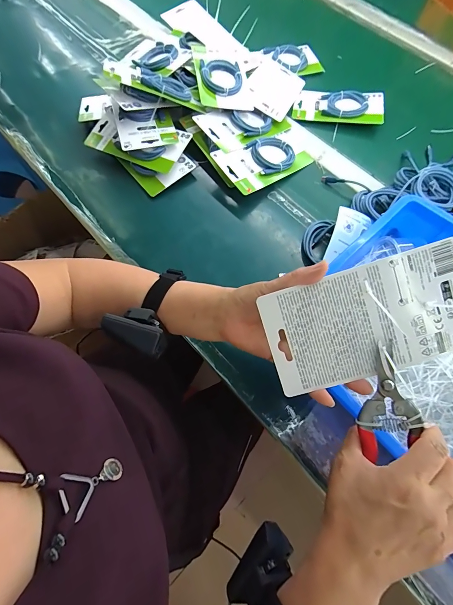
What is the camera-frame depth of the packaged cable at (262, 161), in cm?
53.3
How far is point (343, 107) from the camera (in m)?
0.598
